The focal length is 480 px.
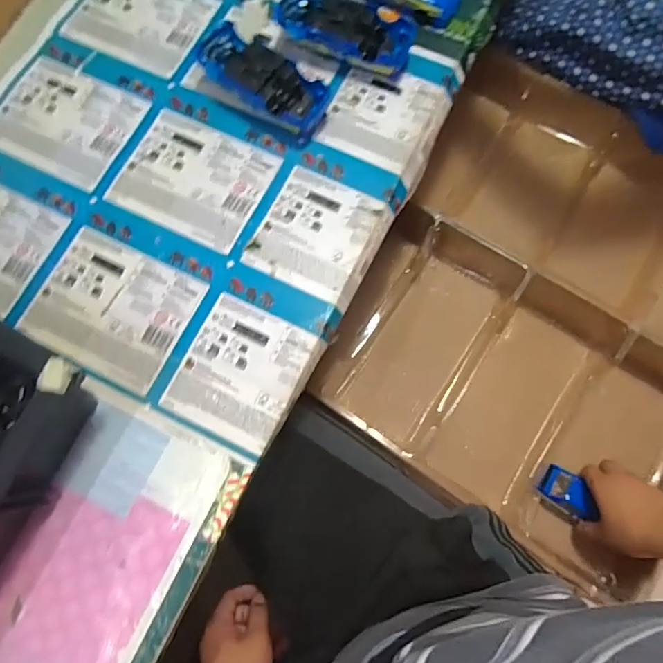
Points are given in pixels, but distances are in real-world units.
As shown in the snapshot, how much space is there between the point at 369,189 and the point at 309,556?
1.177 ft

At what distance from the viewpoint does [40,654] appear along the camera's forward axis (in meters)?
0.351

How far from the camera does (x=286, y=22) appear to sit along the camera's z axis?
48.4 cm

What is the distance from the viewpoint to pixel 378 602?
0.419m

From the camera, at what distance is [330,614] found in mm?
433

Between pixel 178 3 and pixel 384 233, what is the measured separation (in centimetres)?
36.1

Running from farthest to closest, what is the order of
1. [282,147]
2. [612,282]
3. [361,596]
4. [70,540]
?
1. [612,282]
2. [282,147]
3. [361,596]
4. [70,540]

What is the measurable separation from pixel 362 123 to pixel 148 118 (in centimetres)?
21.6

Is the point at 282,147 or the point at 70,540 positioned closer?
the point at 70,540

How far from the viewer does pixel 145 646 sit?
35.0cm

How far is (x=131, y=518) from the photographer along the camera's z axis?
0.369 metres

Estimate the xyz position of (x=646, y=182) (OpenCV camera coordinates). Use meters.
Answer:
(0.505, -0.239, 0.761)

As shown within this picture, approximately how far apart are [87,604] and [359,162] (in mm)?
434

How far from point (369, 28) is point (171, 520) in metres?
0.482

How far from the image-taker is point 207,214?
0.442m

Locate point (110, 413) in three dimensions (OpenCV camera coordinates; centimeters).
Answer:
(-18.1, 6.7, 38.9)

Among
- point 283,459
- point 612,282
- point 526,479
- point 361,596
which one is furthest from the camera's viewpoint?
point 612,282

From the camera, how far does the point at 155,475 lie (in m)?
0.379

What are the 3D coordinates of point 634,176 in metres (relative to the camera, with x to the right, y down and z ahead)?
(0.489, -0.250, 0.767)

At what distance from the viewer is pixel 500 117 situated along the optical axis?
0.829m

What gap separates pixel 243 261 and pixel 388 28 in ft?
0.925

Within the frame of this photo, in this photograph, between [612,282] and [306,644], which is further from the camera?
[612,282]

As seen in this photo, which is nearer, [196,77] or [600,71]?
[196,77]
